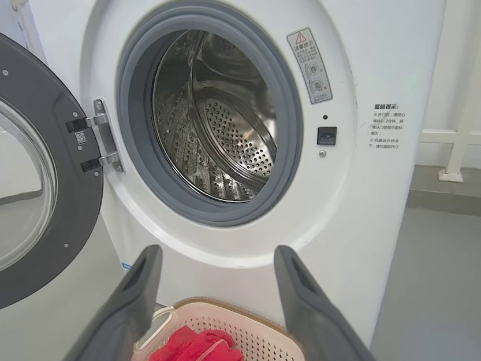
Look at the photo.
1. How long would the printed notice at (387, 119) be if I held it up to a ruler (centimeters)? Number only.
4.4
2. Guess how far the printed warning sticker at (300, 39) is from the lens. In centimeters, please. Number only.
29.8
3. What's the camera's distance to the printed notice at (387, 119) (centimeters)? Number only.
27.9
